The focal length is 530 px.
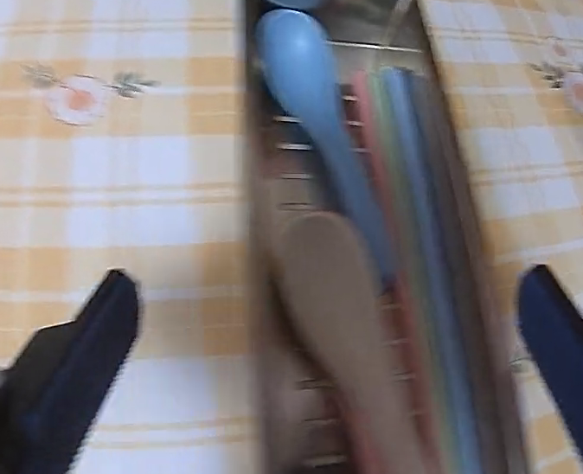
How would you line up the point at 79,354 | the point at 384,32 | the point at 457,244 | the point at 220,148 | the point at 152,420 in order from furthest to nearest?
the point at 384,32
the point at 220,148
the point at 457,244
the point at 152,420
the point at 79,354

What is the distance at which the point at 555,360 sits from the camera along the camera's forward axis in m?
0.089

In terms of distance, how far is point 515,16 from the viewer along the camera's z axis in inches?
12.79

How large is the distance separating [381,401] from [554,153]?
0.184m

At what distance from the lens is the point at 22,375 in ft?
0.253

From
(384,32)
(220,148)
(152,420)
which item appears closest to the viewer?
(152,420)

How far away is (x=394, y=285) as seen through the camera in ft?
0.750

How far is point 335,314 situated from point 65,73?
17.6 centimetres

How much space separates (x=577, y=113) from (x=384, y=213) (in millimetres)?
161

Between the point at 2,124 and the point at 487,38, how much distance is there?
0.954 feet

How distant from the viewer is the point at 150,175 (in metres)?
0.233

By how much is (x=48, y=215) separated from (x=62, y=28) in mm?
111

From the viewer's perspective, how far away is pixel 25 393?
2.92 inches

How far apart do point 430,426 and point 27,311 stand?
0.170 m

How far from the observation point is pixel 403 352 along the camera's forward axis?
22.0cm

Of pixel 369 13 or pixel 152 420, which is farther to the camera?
pixel 369 13

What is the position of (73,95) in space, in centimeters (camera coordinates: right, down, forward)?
(-10.9, -6.5, 24.0)

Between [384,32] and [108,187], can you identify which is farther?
[384,32]

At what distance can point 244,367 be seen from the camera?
0.209 metres

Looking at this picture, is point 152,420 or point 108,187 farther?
point 108,187

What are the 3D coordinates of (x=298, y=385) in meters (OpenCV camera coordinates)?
(0.002, 0.060, 0.209)

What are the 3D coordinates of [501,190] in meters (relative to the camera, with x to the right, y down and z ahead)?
(0.109, -0.021, 0.263)

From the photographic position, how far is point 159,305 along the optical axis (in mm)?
212
